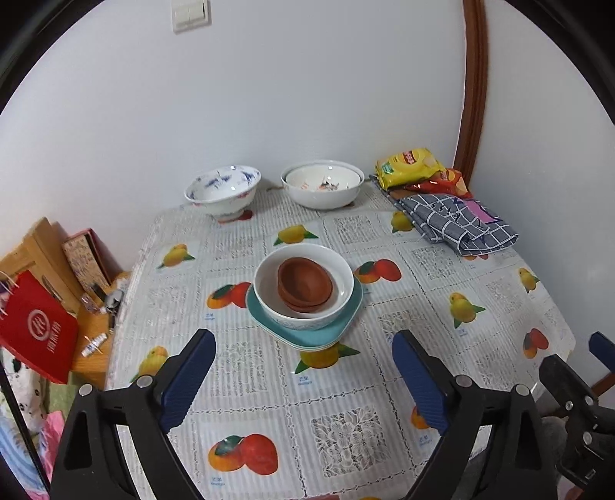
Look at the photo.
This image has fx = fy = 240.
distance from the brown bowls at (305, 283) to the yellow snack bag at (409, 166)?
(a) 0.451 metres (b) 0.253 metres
a

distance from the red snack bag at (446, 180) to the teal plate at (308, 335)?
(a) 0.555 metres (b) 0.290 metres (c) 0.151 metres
a

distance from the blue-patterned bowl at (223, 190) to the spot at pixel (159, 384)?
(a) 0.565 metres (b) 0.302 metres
a

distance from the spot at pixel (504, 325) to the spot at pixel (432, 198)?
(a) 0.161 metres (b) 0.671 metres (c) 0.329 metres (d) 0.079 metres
c

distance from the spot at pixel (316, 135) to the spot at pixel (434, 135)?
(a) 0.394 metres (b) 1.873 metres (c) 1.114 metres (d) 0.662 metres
a

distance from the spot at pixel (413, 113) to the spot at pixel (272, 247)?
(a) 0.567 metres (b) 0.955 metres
a

